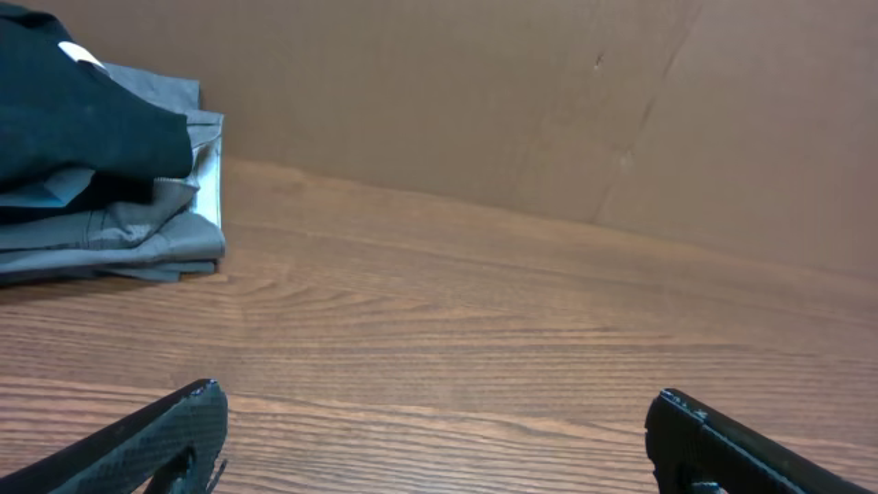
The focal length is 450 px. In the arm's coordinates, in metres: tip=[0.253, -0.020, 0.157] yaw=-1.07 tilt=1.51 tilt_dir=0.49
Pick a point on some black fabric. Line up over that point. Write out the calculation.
Black fabric: at (77, 122)
Where the gripper would land: below the picture
Gap right in the picture ≈ -0.226 m
Gap up in the picture ≈ 0.218 m
Picture right, in the arm's axes = (cos(yaw), sin(yaw)) = (cos(-1.07), sin(-1.07)) = (0.480, -0.877)
Picture up, in the arm's axes = (-sin(yaw), cos(yaw)) = (0.877, 0.480)
Move = gap right × picture right + gap up × picture up = -0.226 × (0.480, -0.877) + 0.218 × (0.877, 0.480) = (0.083, 0.303) m
New position = tip + move = (0.253, -0.020) + (0.083, 0.303) = (0.336, 0.283) m
Length of the move = √(0.083² + 0.303²) = 0.314 m
Lined up to begin with (within 0.02 m)? 0.314 ≥ 0.02, so no
